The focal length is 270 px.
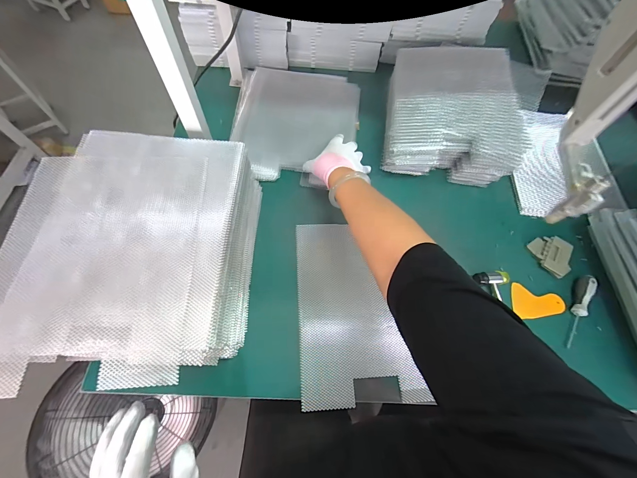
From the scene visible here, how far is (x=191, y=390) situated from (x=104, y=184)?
0.349 metres

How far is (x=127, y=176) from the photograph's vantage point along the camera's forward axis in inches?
16.78

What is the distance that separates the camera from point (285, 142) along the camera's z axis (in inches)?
24.76

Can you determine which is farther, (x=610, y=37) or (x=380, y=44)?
(x=380, y=44)

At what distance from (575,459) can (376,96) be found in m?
0.779

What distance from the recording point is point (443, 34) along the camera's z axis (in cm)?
72.5

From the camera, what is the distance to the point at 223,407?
40.85 inches

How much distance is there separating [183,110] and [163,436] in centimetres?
84.6

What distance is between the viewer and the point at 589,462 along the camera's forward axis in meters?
0.154

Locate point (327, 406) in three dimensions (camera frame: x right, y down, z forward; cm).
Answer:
(1.4, 26.7, 43.8)

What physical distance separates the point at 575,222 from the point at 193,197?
79.7 centimetres

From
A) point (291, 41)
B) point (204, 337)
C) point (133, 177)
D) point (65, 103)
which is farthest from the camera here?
point (65, 103)

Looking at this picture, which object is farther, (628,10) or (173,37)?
(173,37)

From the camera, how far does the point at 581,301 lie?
53.2 centimetres

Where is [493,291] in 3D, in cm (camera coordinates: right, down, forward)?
(33.9, 10.2, 53.2)

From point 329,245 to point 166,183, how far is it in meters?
0.303

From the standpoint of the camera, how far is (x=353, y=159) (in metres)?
0.566

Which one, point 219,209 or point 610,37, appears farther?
point 219,209

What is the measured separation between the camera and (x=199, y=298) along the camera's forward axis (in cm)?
35.1

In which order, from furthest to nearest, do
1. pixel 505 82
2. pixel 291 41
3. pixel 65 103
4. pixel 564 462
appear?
pixel 65 103, pixel 291 41, pixel 505 82, pixel 564 462

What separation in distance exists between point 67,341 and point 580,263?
2.901ft

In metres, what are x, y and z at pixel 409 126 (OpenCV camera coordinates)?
(0.192, -0.239, 0.580)

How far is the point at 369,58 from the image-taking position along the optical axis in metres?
0.765
